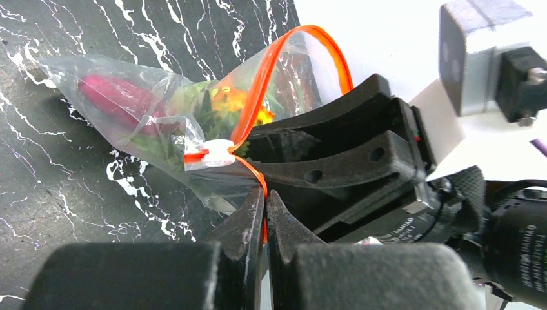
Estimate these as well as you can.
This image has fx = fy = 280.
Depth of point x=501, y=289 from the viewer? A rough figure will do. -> 16 centimetres or so.
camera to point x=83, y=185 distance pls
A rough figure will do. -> Estimated at 30 centimetres.
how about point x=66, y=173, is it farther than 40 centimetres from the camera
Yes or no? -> no
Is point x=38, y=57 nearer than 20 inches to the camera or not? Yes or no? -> yes
